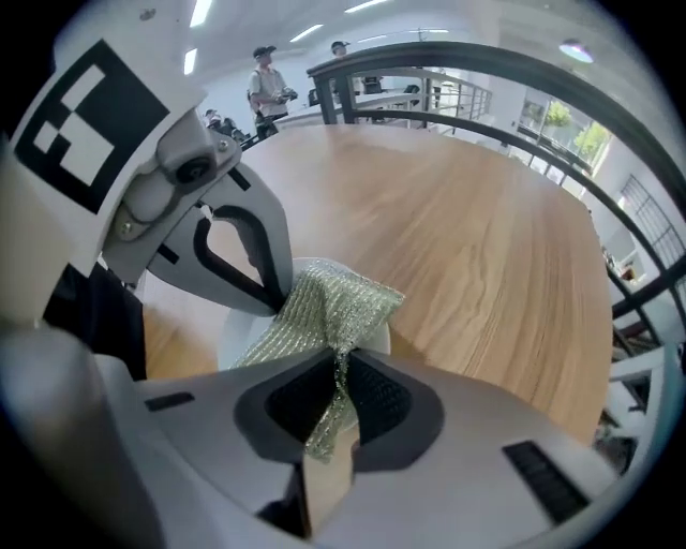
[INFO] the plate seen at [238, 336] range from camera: 13 centimetres
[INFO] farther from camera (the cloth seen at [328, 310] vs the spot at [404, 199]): The spot at [404, 199]
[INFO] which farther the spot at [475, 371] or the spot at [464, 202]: The spot at [464, 202]
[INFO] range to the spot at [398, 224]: 18 centimetres
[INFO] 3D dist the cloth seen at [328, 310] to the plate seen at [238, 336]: 9 centimetres
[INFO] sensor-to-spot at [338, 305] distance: 12 centimetres
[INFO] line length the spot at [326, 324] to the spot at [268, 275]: 6 centimetres
